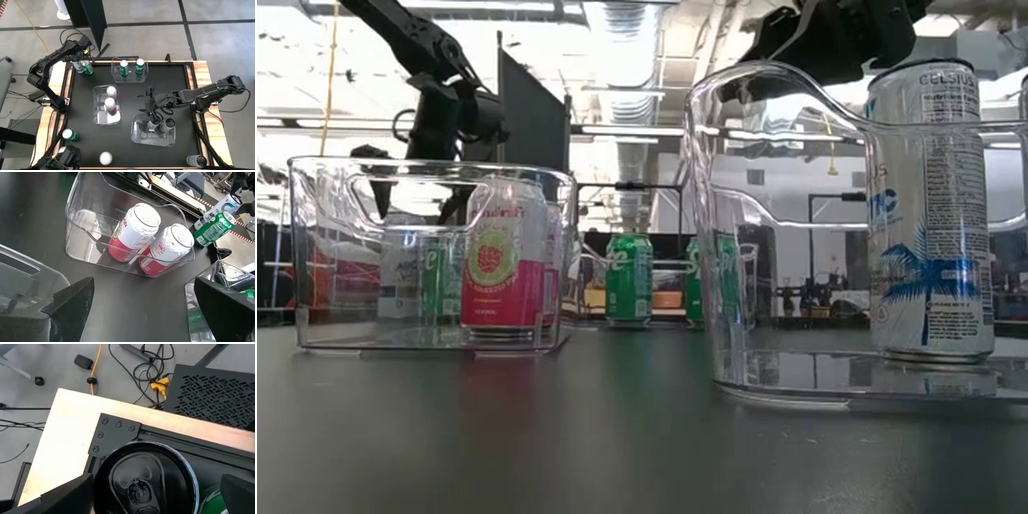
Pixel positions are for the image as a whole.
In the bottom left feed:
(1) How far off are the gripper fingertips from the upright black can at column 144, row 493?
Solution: The gap is 1.6 cm.
